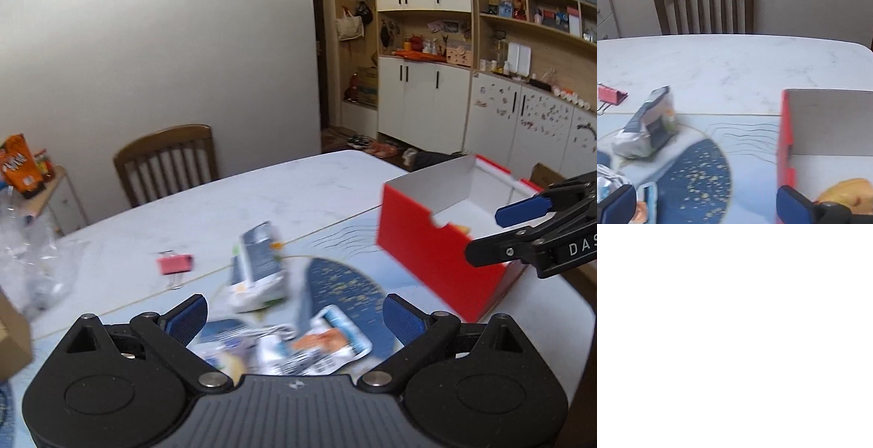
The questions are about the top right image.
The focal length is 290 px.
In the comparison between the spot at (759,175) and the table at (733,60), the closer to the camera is the spot at (759,175).
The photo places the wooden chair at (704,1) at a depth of 48.4 inches.
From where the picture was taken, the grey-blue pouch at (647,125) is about 14.6 inches away.
